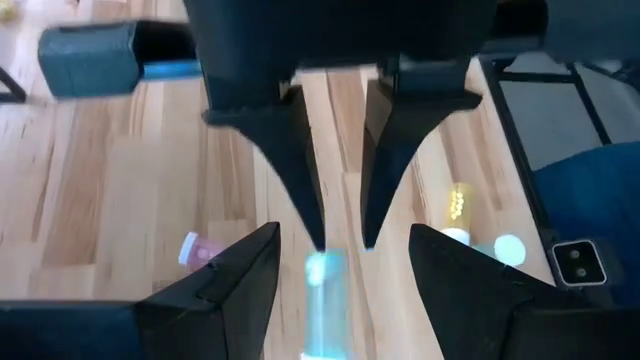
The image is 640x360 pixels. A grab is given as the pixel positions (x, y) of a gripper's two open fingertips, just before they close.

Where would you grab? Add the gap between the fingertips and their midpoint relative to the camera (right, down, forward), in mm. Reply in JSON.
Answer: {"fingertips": [[172, 274], [227, 234]], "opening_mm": 55, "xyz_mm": [-106, 62, 283]}

